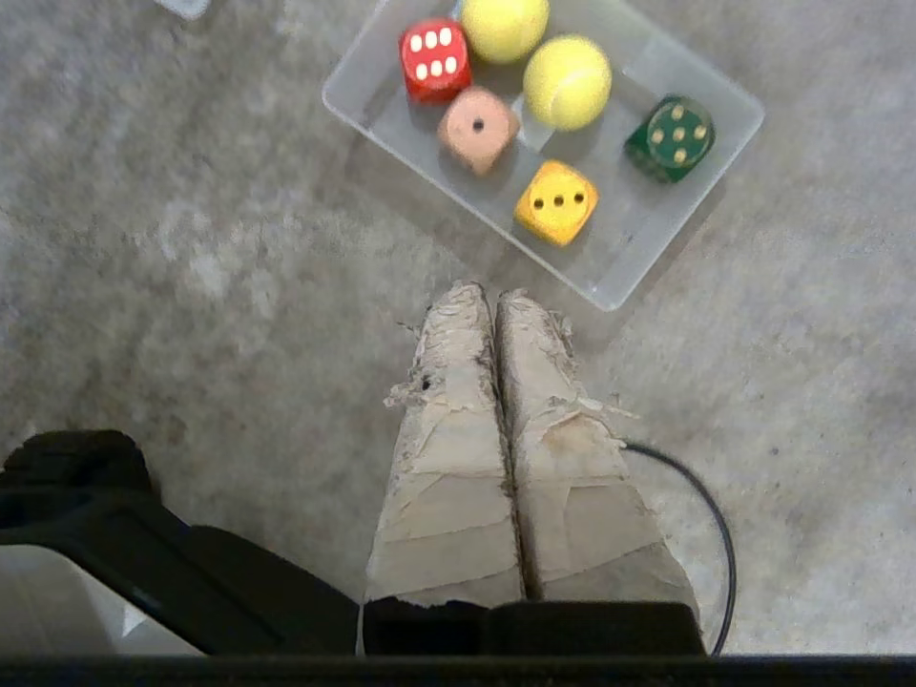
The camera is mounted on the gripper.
Input: Planning a pinch grasp: is the yellow die located at (556, 203) narrower than the 2cm finger gap? Write 1 for yes and 0 for no.
Output: 0
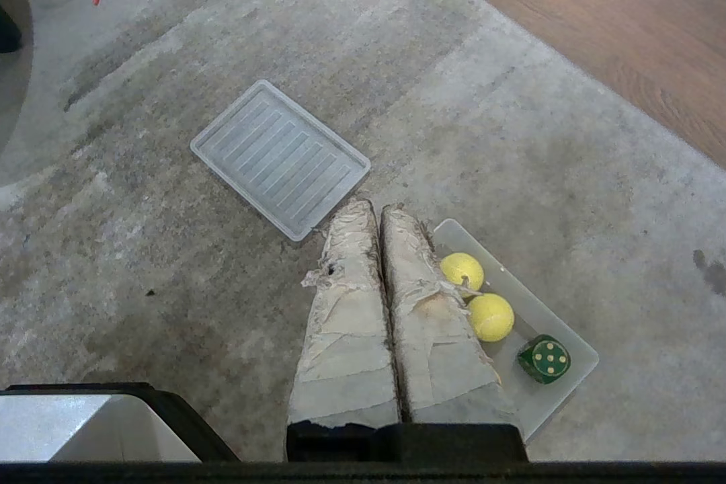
Input: Planning a pinch grasp: is the green die located at (542, 355) narrower than the 3.2cm finger gap? Write 1 for yes and 0 for no.
Output: 0
